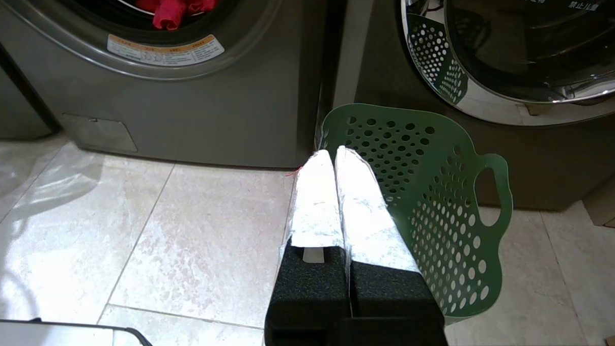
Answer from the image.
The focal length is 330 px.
| the spot at pixel <574, 198> camera depth (mm) | 835 |
| the spot at pixel <303, 9> or the spot at pixel <536, 285> farther away | spot at pixel <536, 285> |
| deeper object, the basket at <437, 192> vs the spot at pixel <505, 64> | basket at <437, 192> |
| less depth (the spot at pixel <558, 248> vs the spot at pixel <197, 75>) | spot at pixel <197, 75> |
